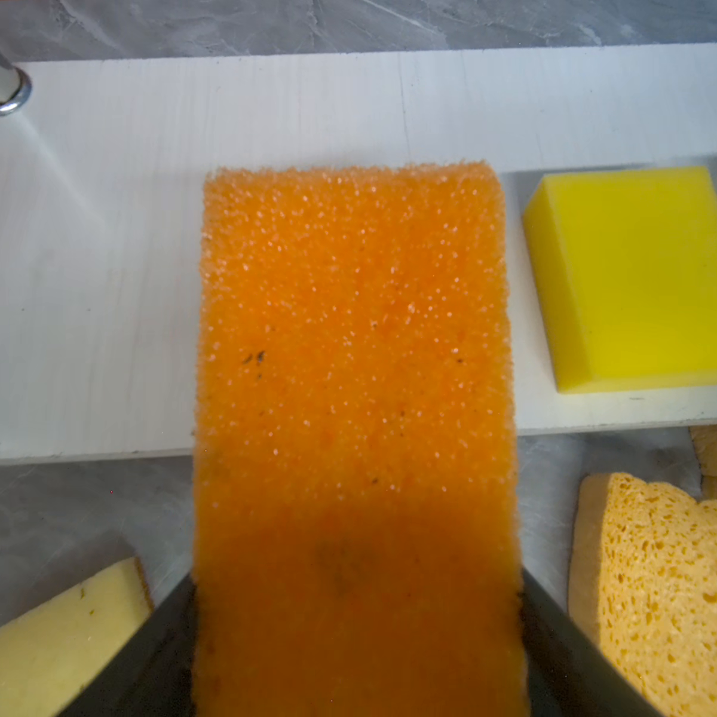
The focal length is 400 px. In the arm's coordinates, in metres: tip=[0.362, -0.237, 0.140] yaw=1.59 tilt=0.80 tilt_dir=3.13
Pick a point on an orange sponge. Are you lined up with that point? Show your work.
Orange sponge: at (355, 371)
Where the gripper would land if lowered straight down: (354, 584)
Offset right in the image ≈ 0.000 m
Offset up in the image ≈ 0.041 m
Image right, in the arm's axes = (cos(yaw), sin(yaw)) = (cos(1.59), sin(1.59)) = (-0.019, 1.000)
Image up, in the arm's axes = (-sin(yaw), cos(yaw)) = (-1.000, -0.019)
Move = offset right × image right + offset up × image up = 0.000 × (-0.019, 1.000) + 0.041 × (-1.000, -0.019) = (-0.041, -0.001) m
Goal = tip + move = (0.362, -0.237) + (-0.041, -0.001) = (0.321, -0.238) m
Length of the move = √((-0.041)² + (-0.001)²) = 0.041 m
Lined up (within 0.02 m)? 0.041 ≥ 0.02, so no
